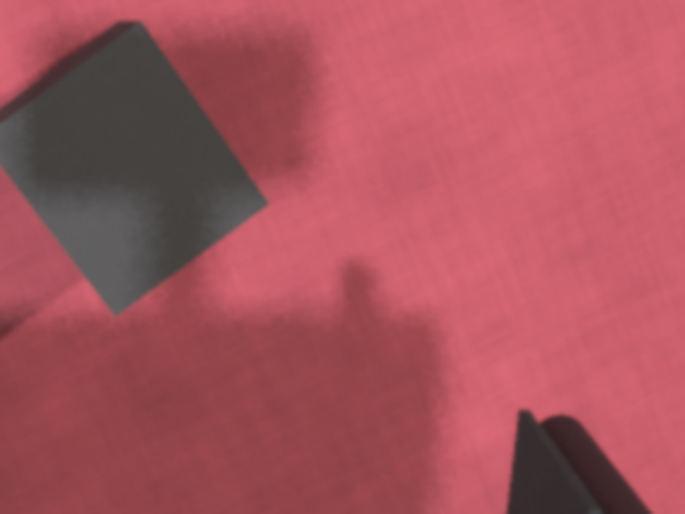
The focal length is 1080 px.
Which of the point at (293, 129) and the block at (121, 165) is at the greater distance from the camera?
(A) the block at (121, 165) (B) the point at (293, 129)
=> (B) the point at (293, 129)
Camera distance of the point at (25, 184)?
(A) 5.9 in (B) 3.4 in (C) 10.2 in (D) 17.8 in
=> (C) 10.2 in
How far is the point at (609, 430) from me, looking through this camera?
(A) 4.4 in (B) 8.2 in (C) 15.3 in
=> (C) 15.3 in
